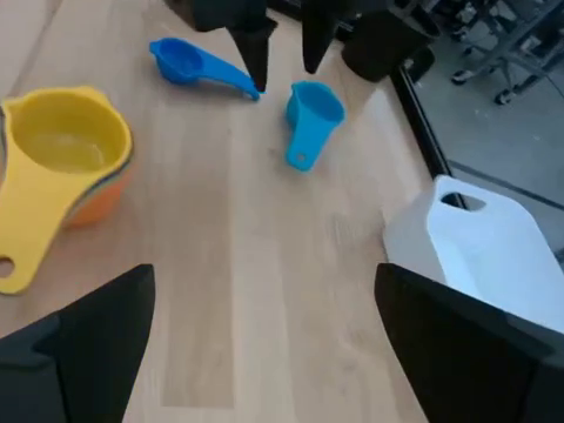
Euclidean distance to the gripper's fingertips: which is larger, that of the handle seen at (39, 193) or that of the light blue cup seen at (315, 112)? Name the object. light blue cup
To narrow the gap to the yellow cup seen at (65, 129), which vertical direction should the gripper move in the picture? up
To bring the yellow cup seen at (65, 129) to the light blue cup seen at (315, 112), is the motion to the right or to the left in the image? right
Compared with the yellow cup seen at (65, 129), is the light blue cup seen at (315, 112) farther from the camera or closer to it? farther
